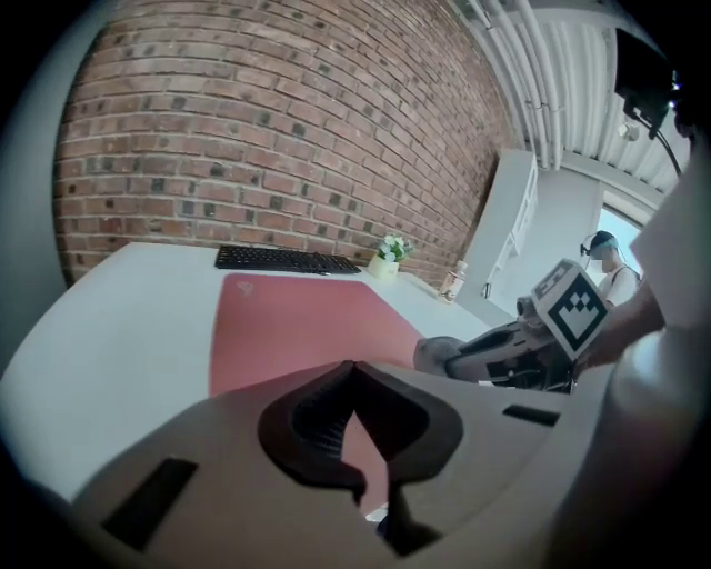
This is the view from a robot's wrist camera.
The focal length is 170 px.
### Less than 100 cm between the lens and the spot at (x=410, y=212)?
[A] No
[B] Yes
[B]

### Need depth of the spot at (x=437, y=282) from the camera.
[A] 33 cm
[B] 64 cm
[C] 126 cm
[C]

### Checking: how far is the spot at (x=376, y=286) from my camera right now?
[A] 57 cm
[B] 39 cm
[A]

### What distance separates the spot at (x=456, y=176) from the camera?
[A] 347 cm
[B] 168 cm
[C] 39 cm
[D] 81 cm
[D]

### What's the range from the camera to the spot at (x=374, y=251)?
[A] 77 cm
[B] 138 cm
[A]

### Work out how far the spot at (x=409, y=229) is from the camera's viewpoint.
[A] 146 cm
[B] 82 cm
[B]

### Work out how far the spot at (x=374, y=251) is from the spot at (x=409, y=229).
[A] 23 cm
[B] 6 cm
[C] 12 cm
[A]

### The spot at (x=437, y=282) from the spot at (x=438, y=317), distance?
[A] 86 cm
[B] 143 cm
[C] 52 cm
[A]

